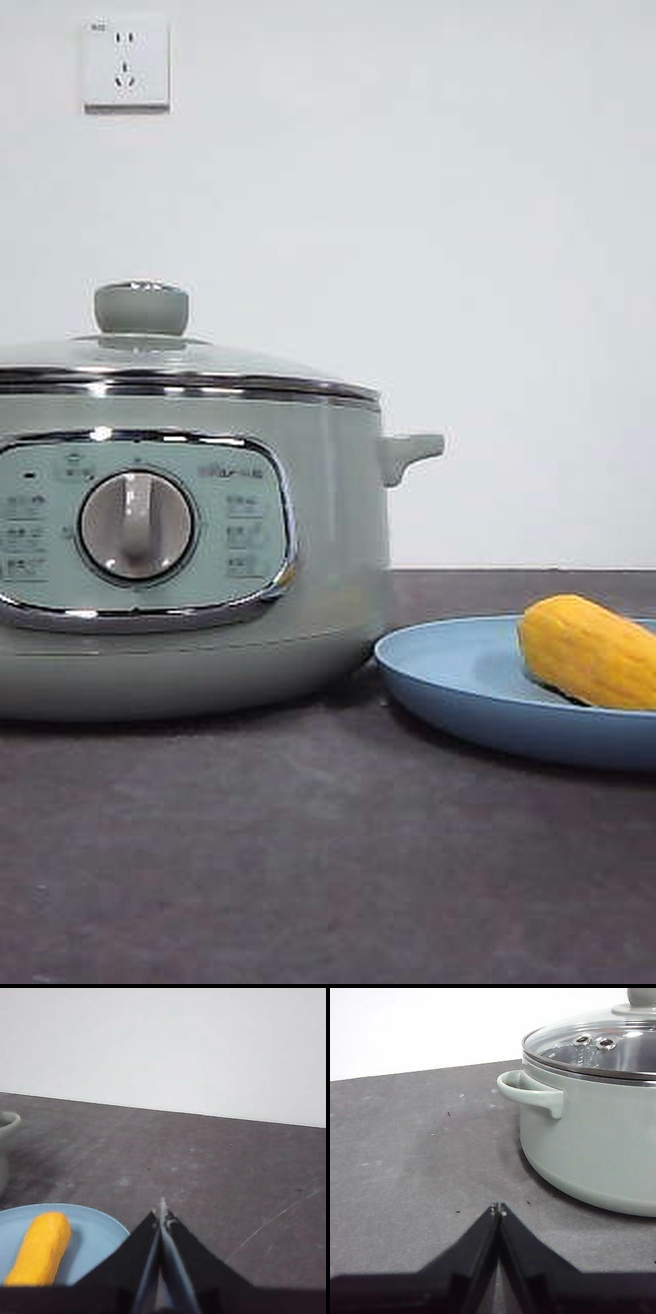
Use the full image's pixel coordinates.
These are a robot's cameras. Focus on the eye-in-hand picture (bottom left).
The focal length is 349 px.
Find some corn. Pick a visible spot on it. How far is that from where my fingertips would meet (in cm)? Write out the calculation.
Where the fingertips would meet: at (161, 1218), depth ≈ 13.4 cm
Corn: at (40, 1249), depth ≈ 31.8 cm
Forward = object depth - fingertip depth = 31.8 - 13.4 = 18.4 cm
Right of the fingertips ≈ -10.9 cm
Down from the fingertips ≈ 6.3 cm
Distance = √(forward² + right² + down²) = √(18.4² + (-10.9)² + 6.3²) = 22.3 cm
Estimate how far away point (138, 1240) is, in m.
0.102
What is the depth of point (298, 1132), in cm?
70.5
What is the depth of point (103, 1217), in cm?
39.0
